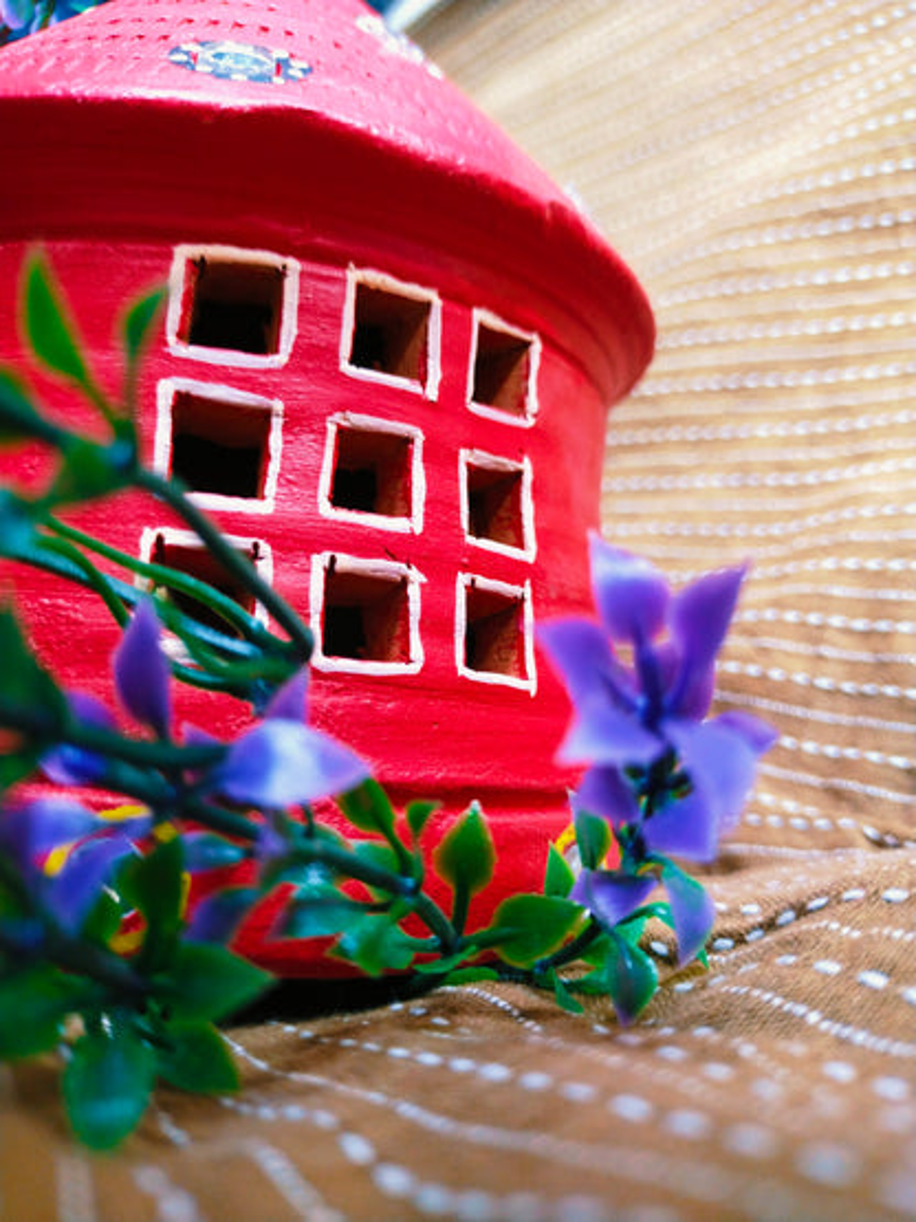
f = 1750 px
From the image, estimate how long the purple flower at <655, 707> really is.
A: 7.7 cm
B: 4.4 cm
Answer: B
Measure the purple petal at <287, 767> for me, longest side.
Answer: 2.0 cm.
Determine the physical width of the green stem at <227, 558>.
Answer: 0.3 cm.
Next: overall length of the green leaf at <51, 326>.
A: 1.9 cm
B: 0.9 cm
Answer: A
The green stem at <227, 558> to the purple petal at <287, 767>, how far?
A: 6.5 cm
B: 2.0 cm
C: 3.6 cm
Answer: C
